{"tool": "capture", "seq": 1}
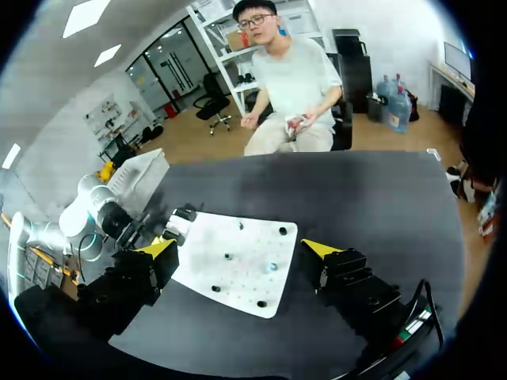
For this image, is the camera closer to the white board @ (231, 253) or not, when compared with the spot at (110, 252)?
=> Yep.
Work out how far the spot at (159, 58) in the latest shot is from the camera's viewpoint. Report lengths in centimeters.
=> 305.2 centimetres.
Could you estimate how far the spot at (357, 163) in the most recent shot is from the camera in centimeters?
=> 29.5 centimetres.
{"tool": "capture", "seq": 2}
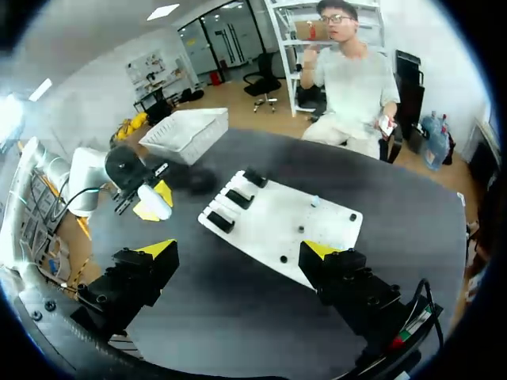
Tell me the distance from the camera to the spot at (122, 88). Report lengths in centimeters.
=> 295.1 centimetres.
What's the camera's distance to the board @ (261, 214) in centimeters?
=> 31.9 centimetres.
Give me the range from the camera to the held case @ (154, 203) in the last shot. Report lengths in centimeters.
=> 19.1 centimetres.
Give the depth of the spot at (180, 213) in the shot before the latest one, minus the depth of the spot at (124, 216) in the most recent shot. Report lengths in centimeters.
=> -7.6 centimetres.
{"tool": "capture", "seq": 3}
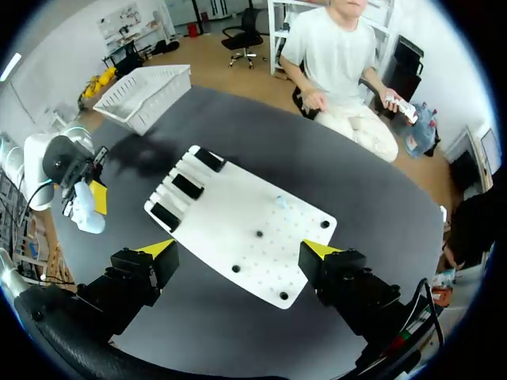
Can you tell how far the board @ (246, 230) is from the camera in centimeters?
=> 24.3 centimetres.
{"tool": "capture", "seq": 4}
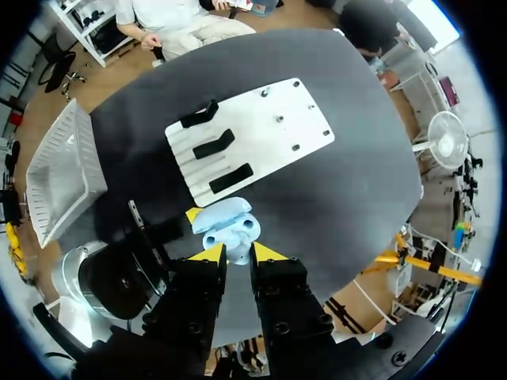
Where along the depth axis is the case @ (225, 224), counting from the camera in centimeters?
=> 13.3 centimetres.
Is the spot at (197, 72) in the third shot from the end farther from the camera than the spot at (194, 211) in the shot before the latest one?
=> Yep.
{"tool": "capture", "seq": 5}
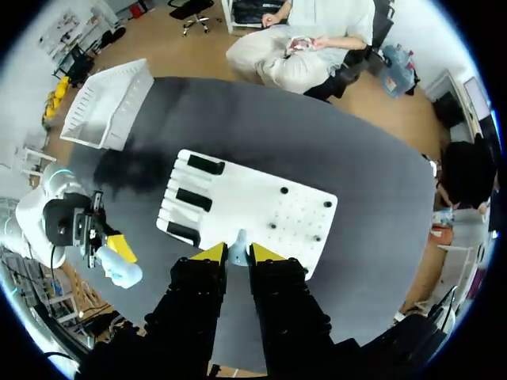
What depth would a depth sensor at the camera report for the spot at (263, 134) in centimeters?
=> 29.5 centimetres.
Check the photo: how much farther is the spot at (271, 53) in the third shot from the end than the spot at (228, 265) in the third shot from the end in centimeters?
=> 121.6 centimetres.
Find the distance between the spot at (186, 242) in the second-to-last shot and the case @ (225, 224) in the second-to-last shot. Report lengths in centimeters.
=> 18.2 centimetres.
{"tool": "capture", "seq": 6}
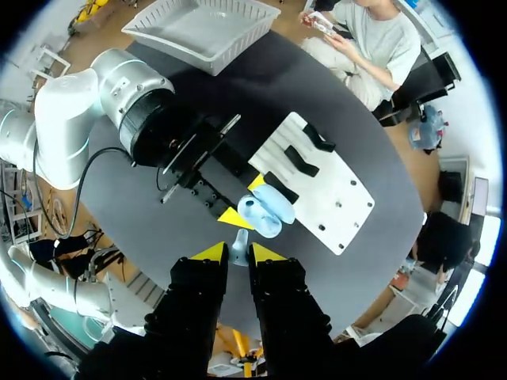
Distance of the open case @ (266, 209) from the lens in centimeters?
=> 15.6 centimetres.
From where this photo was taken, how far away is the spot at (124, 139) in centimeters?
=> 10.7 centimetres.
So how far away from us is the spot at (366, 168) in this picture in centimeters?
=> 32.3 centimetres.
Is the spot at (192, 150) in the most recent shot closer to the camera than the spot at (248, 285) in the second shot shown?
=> Yep.
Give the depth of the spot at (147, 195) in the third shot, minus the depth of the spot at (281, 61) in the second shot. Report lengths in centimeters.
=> -252.8 centimetres.
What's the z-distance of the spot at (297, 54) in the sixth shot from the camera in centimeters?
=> 30.4 centimetres.
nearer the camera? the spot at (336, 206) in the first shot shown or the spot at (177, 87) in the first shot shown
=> The spot at (336, 206) in the first shot shown.
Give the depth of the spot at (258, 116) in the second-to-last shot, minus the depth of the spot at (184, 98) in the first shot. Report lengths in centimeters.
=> -371.7 centimetres.
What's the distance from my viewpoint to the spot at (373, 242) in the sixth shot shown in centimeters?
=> 33.5 centimetres.
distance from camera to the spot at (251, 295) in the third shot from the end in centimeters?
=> 28.2 centimetres.
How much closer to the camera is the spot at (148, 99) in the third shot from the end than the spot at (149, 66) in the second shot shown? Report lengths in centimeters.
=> 294.1 centimetres.
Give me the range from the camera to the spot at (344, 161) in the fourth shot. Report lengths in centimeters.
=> 31.0 centimetres.
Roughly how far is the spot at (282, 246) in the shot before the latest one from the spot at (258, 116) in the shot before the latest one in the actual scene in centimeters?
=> 23.9 centimetres.
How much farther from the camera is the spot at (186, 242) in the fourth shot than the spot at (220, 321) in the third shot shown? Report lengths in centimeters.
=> 8.6 centimetres.
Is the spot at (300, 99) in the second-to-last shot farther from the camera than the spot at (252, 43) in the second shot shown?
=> Nope.
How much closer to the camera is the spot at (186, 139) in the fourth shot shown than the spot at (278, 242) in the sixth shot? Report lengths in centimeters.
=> 4.2 centimetres.
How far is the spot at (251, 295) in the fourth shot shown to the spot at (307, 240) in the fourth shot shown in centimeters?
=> 15.7 centimetres.
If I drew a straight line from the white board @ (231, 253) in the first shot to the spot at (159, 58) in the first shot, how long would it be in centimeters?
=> 495.8 centimetres.
